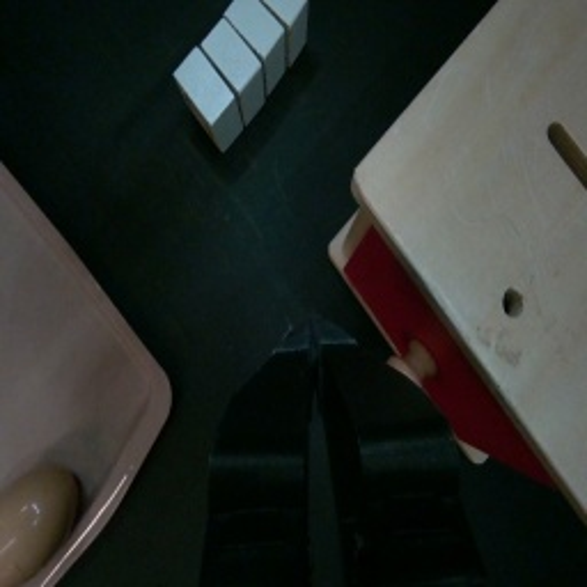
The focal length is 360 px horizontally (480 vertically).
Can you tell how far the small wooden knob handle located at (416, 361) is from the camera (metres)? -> 0.193 m
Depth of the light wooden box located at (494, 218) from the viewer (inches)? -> 5.9 in
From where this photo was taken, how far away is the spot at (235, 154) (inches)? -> 11.0 in
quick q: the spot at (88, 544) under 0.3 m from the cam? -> Yes
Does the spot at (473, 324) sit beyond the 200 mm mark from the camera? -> No
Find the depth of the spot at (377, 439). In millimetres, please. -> 73 mm
